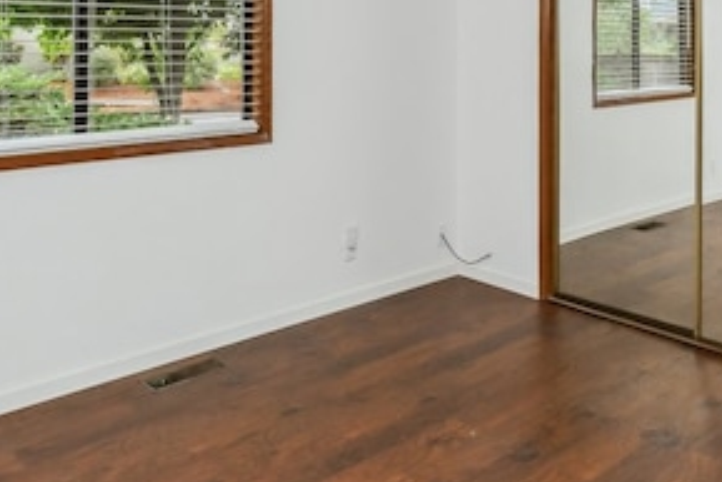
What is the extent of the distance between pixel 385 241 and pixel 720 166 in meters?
1.72

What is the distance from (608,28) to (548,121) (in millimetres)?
554

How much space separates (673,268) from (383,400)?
1.74 m

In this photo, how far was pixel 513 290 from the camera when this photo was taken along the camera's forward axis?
466 cm

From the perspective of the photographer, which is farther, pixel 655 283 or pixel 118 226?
pixel 655 283

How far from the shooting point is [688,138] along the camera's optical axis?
3.79 m

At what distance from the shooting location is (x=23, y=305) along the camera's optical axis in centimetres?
327

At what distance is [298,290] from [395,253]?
68 cm

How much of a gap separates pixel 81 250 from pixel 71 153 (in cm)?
39

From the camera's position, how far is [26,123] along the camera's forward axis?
3222 mm

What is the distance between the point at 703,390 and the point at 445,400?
3.38ft

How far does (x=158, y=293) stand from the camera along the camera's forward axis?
366cm

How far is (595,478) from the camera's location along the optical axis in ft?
8.91

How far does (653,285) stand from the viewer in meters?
4.24

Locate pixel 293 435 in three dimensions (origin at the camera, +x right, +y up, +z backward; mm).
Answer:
(-231, -675, -3050)

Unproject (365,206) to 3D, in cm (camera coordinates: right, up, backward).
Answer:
(3, 19, -442)

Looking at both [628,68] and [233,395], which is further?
[628,68]

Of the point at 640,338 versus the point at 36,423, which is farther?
the point at 640,338

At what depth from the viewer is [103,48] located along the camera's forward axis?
337 centimetres

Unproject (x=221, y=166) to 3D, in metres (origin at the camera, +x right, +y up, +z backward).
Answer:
(-0.62, 0.34, -3.78)

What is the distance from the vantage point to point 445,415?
10.4 feet
